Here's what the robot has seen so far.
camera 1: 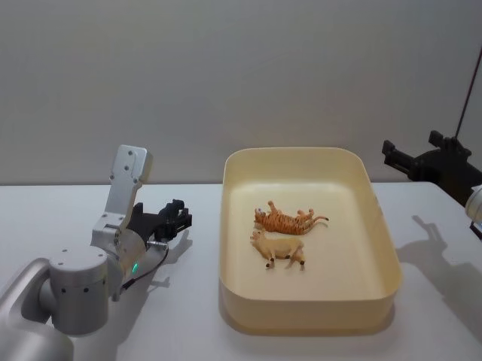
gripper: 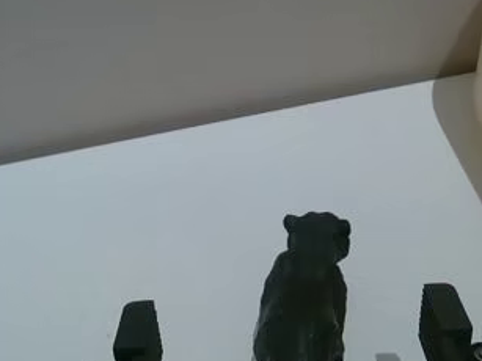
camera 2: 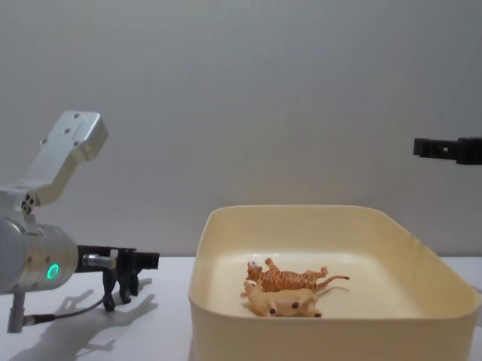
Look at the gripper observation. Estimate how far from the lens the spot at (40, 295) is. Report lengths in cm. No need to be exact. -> 24 centimetres
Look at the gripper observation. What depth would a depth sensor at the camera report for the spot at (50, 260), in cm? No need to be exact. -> 25 centimetres
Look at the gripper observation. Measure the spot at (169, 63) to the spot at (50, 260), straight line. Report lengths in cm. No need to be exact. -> 10 centimetres
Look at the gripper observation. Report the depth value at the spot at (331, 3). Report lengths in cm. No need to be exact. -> 26 centimetres
